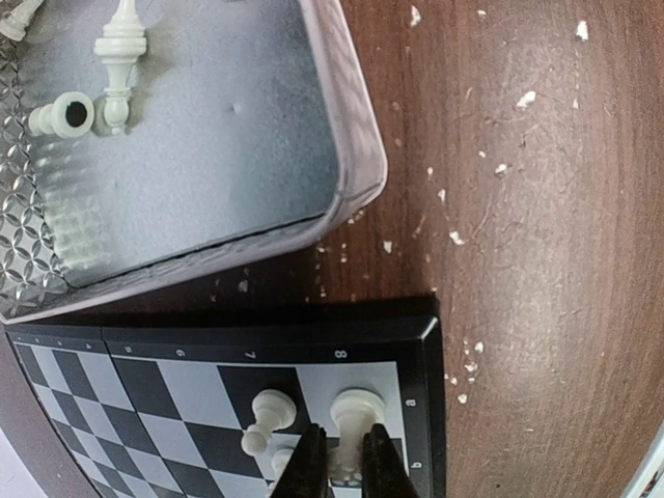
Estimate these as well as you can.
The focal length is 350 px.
Question: how far between the spot at pixel (602, 278) and the board at (208, 358)
Answer: 14.0 centimeters

Question: Looking at this photo, what's the depth of the board at (208, 358)?
Answer: 11.7 centimeters

Question: Checking: how far is the spot at pixel (132, 269) from my camera right now?
Answer: 12.9 centimeters

